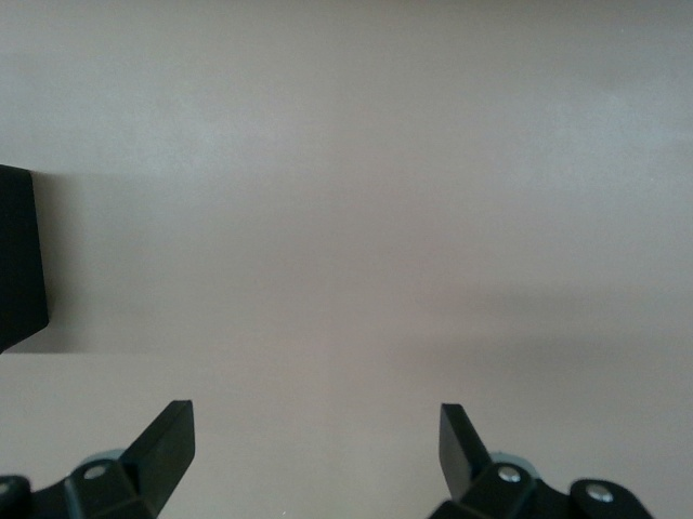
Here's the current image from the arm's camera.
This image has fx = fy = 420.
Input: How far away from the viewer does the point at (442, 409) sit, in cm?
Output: 15.8
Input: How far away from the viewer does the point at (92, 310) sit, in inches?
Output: 23.2
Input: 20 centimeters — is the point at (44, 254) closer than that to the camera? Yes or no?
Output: No.
